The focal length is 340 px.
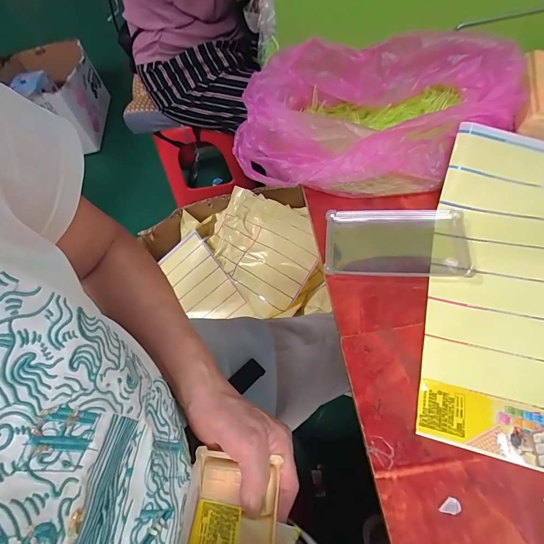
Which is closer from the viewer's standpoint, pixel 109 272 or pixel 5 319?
pixel 5 319

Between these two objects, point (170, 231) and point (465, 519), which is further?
point (170, 231)

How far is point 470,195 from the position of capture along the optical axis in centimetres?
37.6

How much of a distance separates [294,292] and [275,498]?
1.905 feet

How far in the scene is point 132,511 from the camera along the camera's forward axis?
208mm

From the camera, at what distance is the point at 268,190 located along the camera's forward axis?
0.979m

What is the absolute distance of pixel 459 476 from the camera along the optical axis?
248 mm

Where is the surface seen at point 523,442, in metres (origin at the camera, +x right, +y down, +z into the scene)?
(0.188, 0.127, 0.250)

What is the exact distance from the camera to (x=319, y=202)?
16.34 inches

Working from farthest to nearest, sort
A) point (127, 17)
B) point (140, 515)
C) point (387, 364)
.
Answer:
point (127, 17), point (387, 364), point (140, 515)

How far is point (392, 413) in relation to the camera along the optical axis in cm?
27.7

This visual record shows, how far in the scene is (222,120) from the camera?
1.029 m

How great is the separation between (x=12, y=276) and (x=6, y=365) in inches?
1.64

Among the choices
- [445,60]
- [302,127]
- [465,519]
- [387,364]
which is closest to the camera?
[465,519]

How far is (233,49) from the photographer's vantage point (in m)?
1.012

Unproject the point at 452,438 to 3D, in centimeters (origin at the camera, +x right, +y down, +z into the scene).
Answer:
(13.9, 12.8, 25.8)

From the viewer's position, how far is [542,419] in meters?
0.256

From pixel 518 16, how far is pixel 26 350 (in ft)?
2.030

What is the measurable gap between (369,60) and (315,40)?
3.09 inches

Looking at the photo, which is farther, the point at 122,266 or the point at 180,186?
the point at 180,186

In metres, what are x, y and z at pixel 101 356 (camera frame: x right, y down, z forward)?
(-0.099, 0.049, 0.195)

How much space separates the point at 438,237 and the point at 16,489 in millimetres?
392

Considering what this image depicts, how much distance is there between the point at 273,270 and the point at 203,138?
2.022 feet
